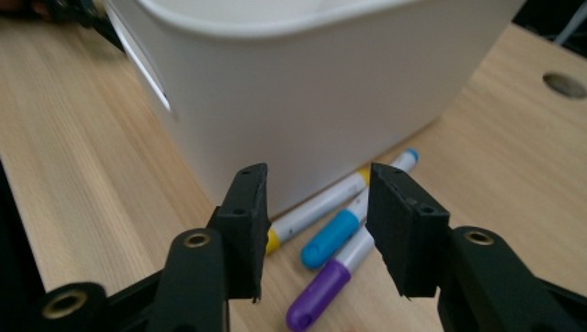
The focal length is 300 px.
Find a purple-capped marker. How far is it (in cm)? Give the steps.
Location: (316, 296)
Opposite edges: (320, 272), (339, 288)
Apparent size = √((339 - 320)² + (288 - 272)²) = 25 px
True size ≈ 1.4 cm
Distance from the camera = focal length · true size / apparent size = 300 · 1.4 / 25 = 16.8 cm
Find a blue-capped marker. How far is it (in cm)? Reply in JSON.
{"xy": [339, 230], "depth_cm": 19.8}
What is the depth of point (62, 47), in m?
0.31
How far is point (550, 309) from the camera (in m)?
0.05
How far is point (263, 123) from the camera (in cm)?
12.4
